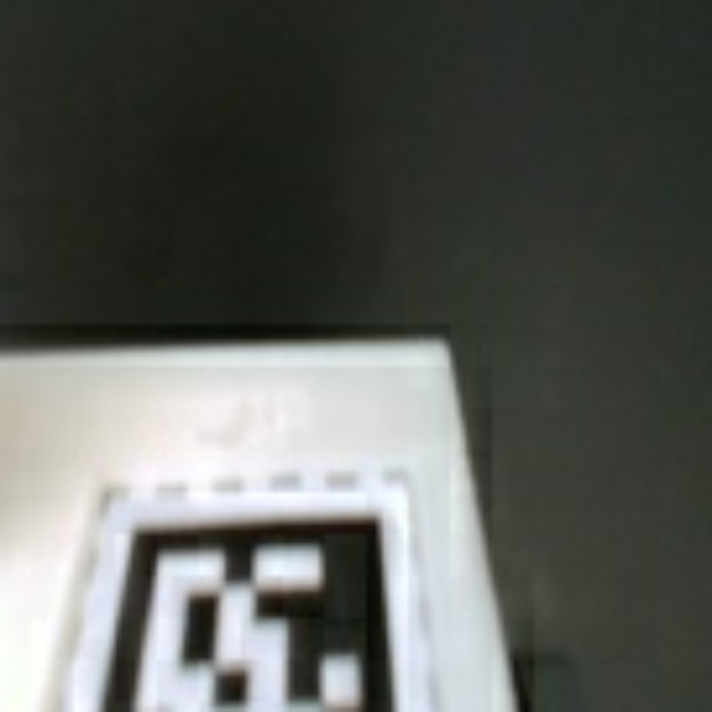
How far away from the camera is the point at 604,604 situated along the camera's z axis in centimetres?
14.9

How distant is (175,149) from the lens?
128 millimetres

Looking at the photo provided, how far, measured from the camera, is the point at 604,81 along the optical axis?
0.416 feet

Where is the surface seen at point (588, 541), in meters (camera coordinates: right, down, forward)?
(0.040, 0.018, 0.146)

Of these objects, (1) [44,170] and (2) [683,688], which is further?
(2) [683,688]

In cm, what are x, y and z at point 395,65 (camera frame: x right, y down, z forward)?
(0.6, -2.5, 12.5)

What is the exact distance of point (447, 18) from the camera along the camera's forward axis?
0.406ft

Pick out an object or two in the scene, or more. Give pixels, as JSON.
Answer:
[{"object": "tag", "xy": [248, 672]}]

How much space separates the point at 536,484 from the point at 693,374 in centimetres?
2.7

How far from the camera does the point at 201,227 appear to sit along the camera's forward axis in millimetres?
131

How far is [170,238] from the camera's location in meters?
0.132

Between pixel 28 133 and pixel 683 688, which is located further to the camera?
pixel 683 688

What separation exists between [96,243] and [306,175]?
3.4 cm

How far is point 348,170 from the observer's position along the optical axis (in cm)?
12.9

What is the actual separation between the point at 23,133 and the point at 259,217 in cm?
3.7

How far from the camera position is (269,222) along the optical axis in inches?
5.17

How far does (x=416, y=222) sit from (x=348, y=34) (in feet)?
0.067
